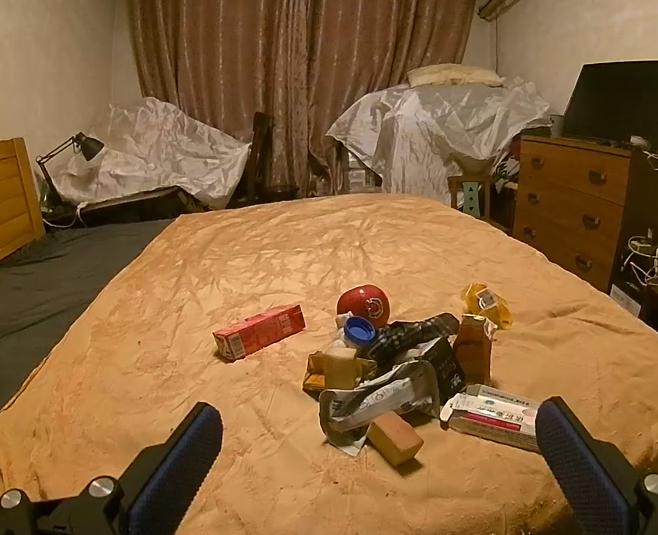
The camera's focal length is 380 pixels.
**Question:** Which is nearest the camera out of the crumpled silver packet seen at x=377, y=406 and the spot at pixel x=508, y=39? Use a full sentence.
**Answer:** Of the crumpled silver packet seen at x=377, y=406 and the spot at pixel x=508, y=39, nearest the camera position is the crumpled silver packet seen at x=377, y=406.

**Question:** Estimate the camera's range to the small brown block seen at x=393, y=439. Measure in cm. Use a full sentence.
**Answer:** The distance from the camera to the small brown block seen at x=393, y=439 is 31.1 centimetres.

**Question:** Where along the depth axis is the dresser seen at x=573, y=201, counting from the camera? Measure in cm. Use a full sentence.
**Answer:** Seen from the camera, the dresser seen at x=573, y=201 lies at a depth of 134.6 centimetres.

**Question:** What's the depth of the white medicine box seen at x=494, y=415 in this frame? Measure in cm. Use a full sentence.
**Answer:** In camera coordinates, the white medicine box seen at x=494, y=415 has a depth of 32.5 centimetres.

**Question:** Estimate how far from the lens the red box seen at x=258, y=331 is. Measure in cm. Use a full sentence.
**Answer:** The red box seen at x=258, y=331 appears at a camera distance of 52.1 centimetres.

**Question:** how far away is the tan bedspread seen at x=265, y=485 from the camera in this shot
Measure in cm. Use a full sentence.
**Answer:** Along the camera's viewing axis, the tan bedspread seen at x=265, y=485 is 30.3 centimetres out.

